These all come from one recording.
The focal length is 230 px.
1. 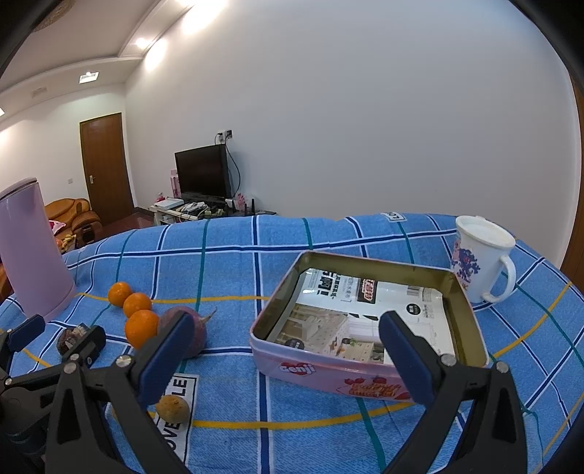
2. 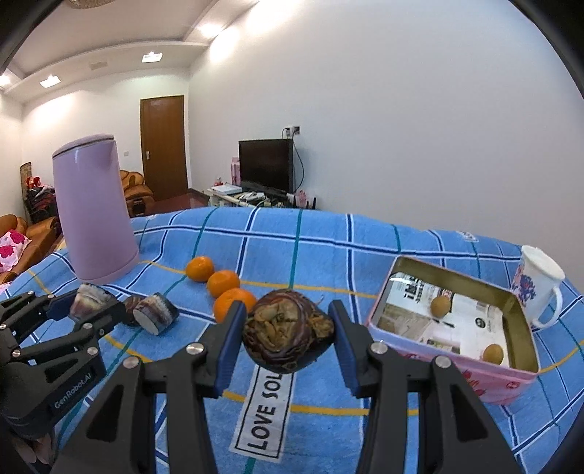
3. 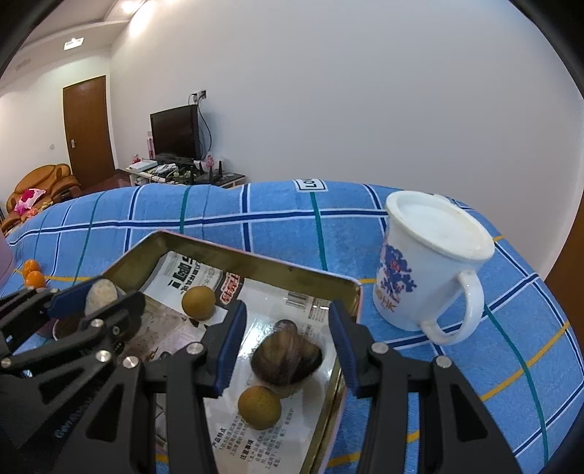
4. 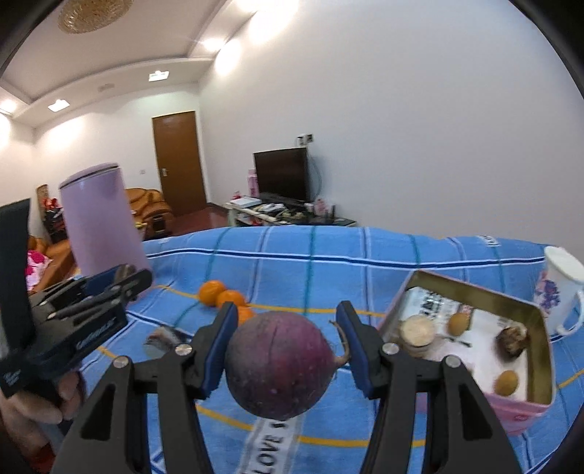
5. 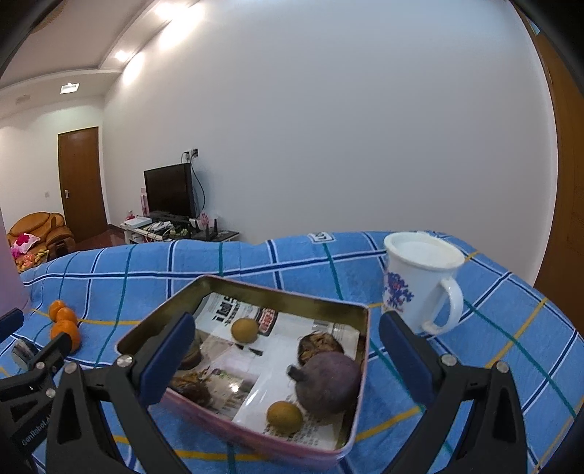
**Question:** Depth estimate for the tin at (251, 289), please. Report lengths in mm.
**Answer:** 245 millimetres.

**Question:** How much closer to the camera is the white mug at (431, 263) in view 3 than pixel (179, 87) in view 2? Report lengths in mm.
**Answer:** 3078 millimetres.

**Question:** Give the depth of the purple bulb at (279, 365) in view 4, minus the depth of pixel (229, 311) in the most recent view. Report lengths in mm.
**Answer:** -181 millimetres.

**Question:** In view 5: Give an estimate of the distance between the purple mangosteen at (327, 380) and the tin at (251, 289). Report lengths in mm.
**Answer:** 142 millimetres.

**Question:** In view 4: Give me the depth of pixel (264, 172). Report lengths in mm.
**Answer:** 2120 millimetres.

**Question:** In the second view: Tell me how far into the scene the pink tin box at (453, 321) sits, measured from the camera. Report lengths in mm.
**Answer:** 208 millimetres.

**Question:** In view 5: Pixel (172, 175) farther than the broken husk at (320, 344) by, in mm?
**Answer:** 1438 millimetres.

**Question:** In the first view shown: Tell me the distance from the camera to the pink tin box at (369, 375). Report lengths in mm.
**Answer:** 132 millimetres.

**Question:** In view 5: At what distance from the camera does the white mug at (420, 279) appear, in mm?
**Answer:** 187 millimetres.

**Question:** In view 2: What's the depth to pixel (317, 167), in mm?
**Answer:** 1631 millimetres.

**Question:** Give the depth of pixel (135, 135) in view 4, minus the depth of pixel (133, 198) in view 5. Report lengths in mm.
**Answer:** 660 millimetres.

